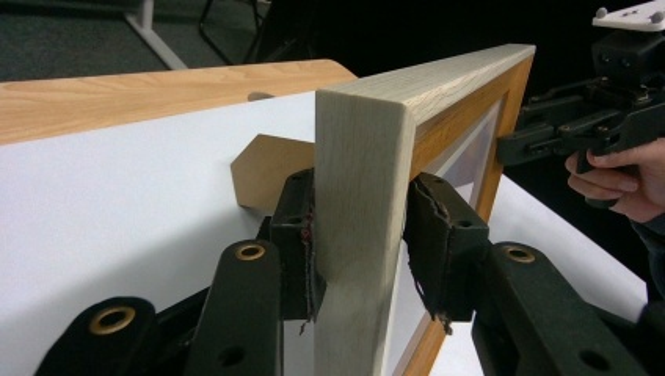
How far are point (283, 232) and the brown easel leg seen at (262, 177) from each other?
19.0 cm.
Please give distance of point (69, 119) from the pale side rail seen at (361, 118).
32.1 cm.
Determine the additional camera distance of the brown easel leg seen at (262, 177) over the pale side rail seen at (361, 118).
18.6 cm.
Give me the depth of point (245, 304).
5.6 cm.
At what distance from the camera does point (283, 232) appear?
7.5 cm.
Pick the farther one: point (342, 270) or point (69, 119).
Point (69, 119).
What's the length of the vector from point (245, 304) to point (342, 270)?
3.7 cm.
